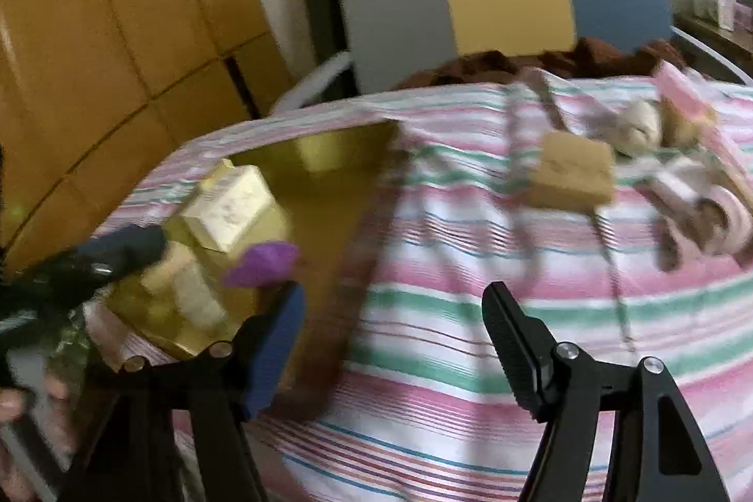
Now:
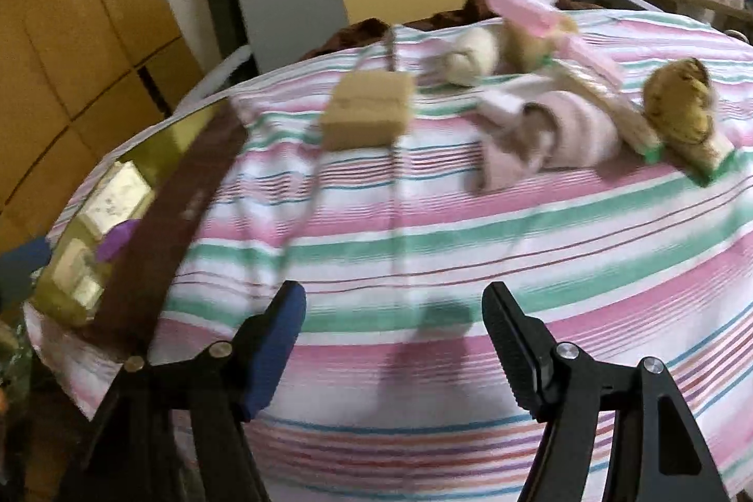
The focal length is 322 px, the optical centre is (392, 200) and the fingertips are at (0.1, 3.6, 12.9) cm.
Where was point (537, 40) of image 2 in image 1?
[688, 123]
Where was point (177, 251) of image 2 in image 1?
[356, 291]
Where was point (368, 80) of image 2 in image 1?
[570, 144]
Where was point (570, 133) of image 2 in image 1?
[733, 229]
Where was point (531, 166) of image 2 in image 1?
[706, 254]
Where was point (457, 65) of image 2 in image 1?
[635, 140]
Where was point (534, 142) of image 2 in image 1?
[709, 233]
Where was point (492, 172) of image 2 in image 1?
[684, 256]
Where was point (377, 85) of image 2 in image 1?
[581, 151]
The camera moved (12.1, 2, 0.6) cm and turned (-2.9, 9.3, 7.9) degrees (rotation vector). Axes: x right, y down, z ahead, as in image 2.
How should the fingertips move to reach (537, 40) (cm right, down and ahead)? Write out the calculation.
In image 1: (688, 123)
Lens distortion: too large to triangulate
Depth by eye ≈ 25.5 cm
Right of the camera ≈ 13.9 cm
Down from the camera ≈ -15.2 cm
From the fingertips = (right, down, depth) − fingertips = (13.9, -15.2, 25.5) − (0.1, 3.6, 12.9) = (13.8, -18.8, 12.6) cm
If I closed now, would that point be between the fingertips? no
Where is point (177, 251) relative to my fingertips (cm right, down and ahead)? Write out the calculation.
In image 1: (356, 291)
Lens distortion: too large to triangulate
Depth by eye ≈ 20.8 cm
Right of the camera ≈ -16.8 cm
Down from the camera ≈ 4.0 cm
From the fingertips = (right, down, depth) − fingertips = (-16.8, 4.0, 20.8) − (0.1, 3.6, 12.9) = (-16.9, 0.4, 7.9) cm
If I closed now, would that point be between the fingertips? no
